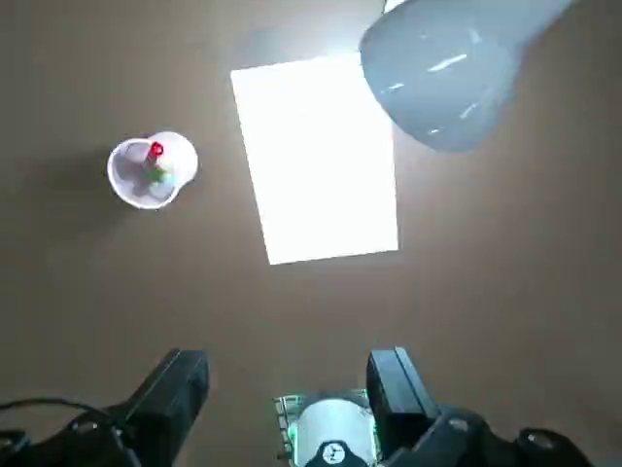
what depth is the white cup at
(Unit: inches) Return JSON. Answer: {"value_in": 19.4}
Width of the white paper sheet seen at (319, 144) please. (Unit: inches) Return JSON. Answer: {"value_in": 8.3}
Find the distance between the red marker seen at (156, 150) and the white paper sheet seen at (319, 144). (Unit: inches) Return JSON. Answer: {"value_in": 8.8}
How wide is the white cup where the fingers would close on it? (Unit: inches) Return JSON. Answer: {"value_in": 4.7}
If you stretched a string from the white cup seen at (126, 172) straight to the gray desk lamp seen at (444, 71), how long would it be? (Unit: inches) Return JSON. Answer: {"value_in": 16.6}
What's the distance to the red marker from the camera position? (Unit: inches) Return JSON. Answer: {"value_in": 16.8}
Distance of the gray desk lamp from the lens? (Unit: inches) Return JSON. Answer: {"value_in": 8.8}
